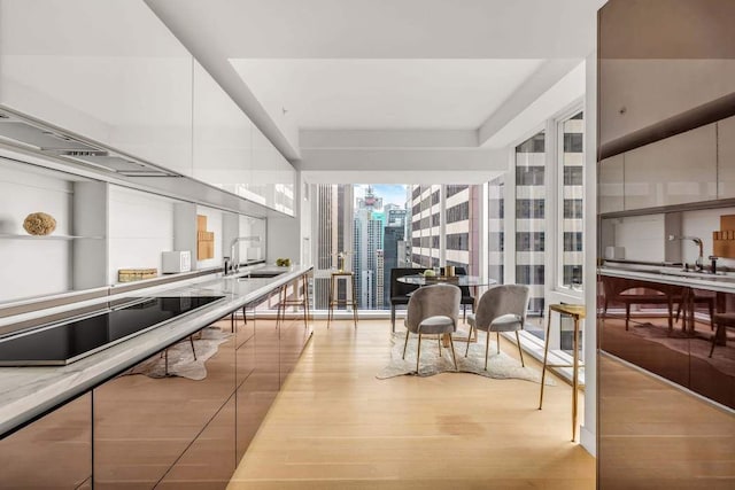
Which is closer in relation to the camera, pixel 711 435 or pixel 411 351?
pixel 711 435

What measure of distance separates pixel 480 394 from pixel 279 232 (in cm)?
349

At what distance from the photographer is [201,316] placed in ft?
5.60

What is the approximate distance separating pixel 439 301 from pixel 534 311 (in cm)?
173

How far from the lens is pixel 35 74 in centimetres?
115

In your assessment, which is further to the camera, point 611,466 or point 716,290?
point 611,466

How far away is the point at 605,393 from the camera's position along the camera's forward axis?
1.49 meters

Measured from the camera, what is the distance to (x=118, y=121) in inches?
60.2

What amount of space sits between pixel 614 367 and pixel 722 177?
76cm

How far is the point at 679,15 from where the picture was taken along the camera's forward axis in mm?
1169

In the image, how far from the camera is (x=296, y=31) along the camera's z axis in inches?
85.2

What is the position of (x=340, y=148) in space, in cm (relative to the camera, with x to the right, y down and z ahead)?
(-38, -134, 543)

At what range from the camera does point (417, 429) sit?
8.69ft

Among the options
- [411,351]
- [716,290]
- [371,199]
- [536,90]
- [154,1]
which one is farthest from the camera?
[371,199]

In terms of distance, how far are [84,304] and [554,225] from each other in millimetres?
4162

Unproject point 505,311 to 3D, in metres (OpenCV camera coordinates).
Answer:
(1.38, 0.66, 3.89)

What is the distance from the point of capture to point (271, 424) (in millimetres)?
2711

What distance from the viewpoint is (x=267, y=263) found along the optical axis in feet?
18.2

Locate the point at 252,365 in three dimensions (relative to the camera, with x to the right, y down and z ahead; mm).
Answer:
(-686, 717, 2322)

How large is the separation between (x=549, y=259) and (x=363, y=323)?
2929 millimetres

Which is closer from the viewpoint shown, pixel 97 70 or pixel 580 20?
pixel 97 70

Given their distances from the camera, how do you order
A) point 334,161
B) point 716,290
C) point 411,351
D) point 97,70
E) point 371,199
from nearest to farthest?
point 716,290 < point 97,70 < point 411,351 < point 334,161 < point 371,199

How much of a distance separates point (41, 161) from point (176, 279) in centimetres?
142
